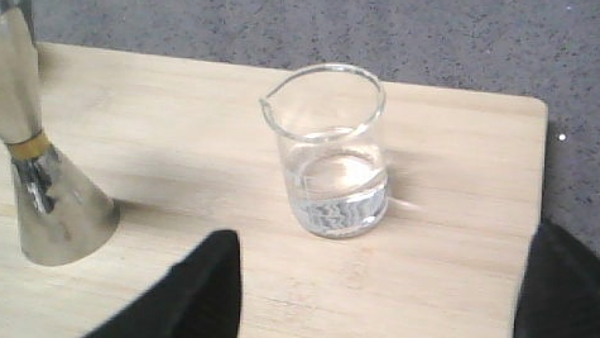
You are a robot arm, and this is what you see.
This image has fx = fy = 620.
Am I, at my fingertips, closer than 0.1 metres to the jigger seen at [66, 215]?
no

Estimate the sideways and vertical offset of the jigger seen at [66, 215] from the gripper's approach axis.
left: 0.133 metres / down: 0.064 metres

